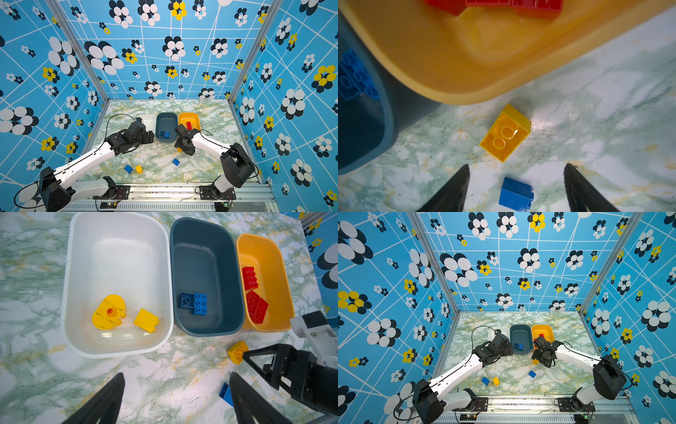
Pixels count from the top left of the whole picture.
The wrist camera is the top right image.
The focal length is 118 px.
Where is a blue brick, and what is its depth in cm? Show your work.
Position in the image: (516, 194)
Endpoints: (501, 190), (532, 201)
Apparent size = sqrt((532 - 501)**2 + (201 - 190)**2) = 33 px
Actual size ~ 4.2 cm
Distance = focal length * actual size / apparent size = 118 * 4.2 / 33 = 15.0 cm
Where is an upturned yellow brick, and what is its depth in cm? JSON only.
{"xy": [505, 132], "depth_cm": 11.4}
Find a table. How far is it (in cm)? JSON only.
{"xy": [594, 110], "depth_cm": 11.3}
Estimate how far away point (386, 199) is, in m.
0.251
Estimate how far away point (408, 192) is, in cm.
22.6
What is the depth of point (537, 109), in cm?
12.3
